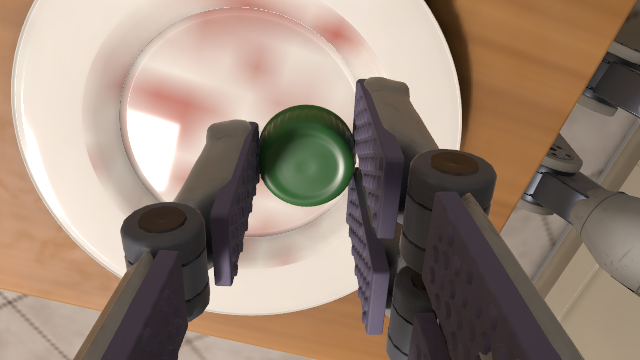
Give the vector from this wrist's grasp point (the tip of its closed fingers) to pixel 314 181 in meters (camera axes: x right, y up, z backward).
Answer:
(0.002, 0.000, -0.009)

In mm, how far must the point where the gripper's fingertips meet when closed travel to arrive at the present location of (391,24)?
186

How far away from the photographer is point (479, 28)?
313 millimetres

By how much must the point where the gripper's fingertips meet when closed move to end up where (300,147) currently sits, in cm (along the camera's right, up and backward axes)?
(-0.1, 0.9, -0.4)

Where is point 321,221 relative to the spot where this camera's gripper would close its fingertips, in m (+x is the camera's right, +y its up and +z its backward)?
(0.005, -0.028, -0.233)

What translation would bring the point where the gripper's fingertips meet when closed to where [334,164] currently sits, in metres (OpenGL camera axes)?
(0.008, 0.005, -0.006)

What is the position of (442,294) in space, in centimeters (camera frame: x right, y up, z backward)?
(1.9, -1.8, -8.1)

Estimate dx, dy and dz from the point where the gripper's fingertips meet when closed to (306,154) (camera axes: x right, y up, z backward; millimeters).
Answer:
(0, 7, -5)

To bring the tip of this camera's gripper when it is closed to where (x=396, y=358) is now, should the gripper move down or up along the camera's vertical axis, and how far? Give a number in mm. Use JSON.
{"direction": "down", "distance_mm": 36}

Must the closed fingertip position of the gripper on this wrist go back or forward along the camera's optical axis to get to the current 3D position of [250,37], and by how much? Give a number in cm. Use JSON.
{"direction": "forward", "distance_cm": 17.6}

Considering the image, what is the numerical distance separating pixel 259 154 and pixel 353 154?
0.025 metres

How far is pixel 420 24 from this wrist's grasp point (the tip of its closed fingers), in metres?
0.189

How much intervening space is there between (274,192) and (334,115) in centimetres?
2.6

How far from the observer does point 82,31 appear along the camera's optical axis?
0.287 meters

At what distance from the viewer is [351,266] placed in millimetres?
365

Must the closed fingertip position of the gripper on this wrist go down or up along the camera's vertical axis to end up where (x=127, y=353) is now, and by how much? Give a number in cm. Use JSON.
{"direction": "down", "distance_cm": 2.2}

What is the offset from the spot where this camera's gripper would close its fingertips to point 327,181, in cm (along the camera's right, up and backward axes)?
(0.6, 0.0, -0.9)

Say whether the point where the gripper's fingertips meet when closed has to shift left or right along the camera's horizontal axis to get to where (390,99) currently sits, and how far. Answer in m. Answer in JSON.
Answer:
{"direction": "right", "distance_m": 0.020}

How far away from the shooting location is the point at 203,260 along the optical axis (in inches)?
3.86

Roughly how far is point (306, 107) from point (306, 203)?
0.026 meters
